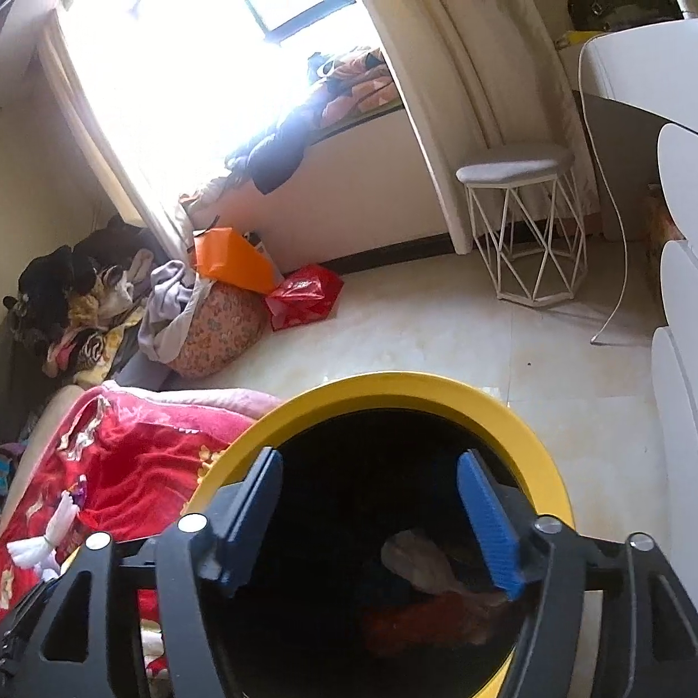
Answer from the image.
0.5 feet wide hole, the red plastic bag pass or not
nope
What's the range from the camera to the red plastic bag? Use feet. A rough figure will do.
around 5 feet
How far does the floral laundry basket near 230,318 sit from the grey seat near 514,166? Use feet. A rough figure will do.
around 4 feet
Which sits further from the lens, the floral laundry basket or the grey seat near 514,166?
the floral laundry basket
